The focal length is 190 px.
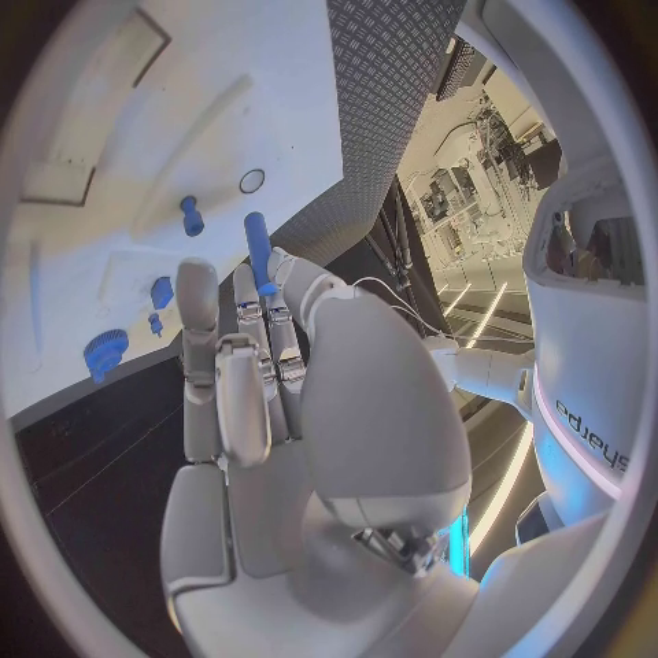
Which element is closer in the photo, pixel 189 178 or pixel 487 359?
pixel 189 178

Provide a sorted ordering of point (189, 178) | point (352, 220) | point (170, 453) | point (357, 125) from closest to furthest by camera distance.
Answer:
point (189, 178) → point (357, 125) → point (352, 220) → point (170, 453)

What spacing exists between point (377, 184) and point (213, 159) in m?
0.265

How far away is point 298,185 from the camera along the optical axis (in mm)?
167

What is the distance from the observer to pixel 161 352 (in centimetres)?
29.2

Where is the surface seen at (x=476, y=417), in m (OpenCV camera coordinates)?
(2.706, 1.266, 2.456)

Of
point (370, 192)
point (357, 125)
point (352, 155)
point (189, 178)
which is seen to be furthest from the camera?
point (370, 192)

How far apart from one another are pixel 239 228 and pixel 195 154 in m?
0.094

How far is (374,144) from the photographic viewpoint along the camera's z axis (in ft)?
0.544

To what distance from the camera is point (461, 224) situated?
246.5 cm

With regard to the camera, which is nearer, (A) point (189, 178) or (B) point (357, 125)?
(A) point (189, 178)

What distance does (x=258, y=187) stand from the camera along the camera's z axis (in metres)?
0.132

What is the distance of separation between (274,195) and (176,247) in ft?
0.322

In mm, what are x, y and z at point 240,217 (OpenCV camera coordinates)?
(-77, -83, 151)

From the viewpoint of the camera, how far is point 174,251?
0.405ft

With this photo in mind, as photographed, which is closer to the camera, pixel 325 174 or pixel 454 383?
pixel 325 174

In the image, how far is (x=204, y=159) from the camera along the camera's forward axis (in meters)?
0.078

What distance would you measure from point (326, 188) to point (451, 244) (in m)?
3.308

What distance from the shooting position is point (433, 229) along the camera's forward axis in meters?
2.535

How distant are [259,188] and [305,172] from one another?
4.9cm

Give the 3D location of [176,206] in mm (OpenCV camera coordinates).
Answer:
(-98, -65, 89)

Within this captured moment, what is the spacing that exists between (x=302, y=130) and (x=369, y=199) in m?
0.238

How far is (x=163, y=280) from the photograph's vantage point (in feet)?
0.436
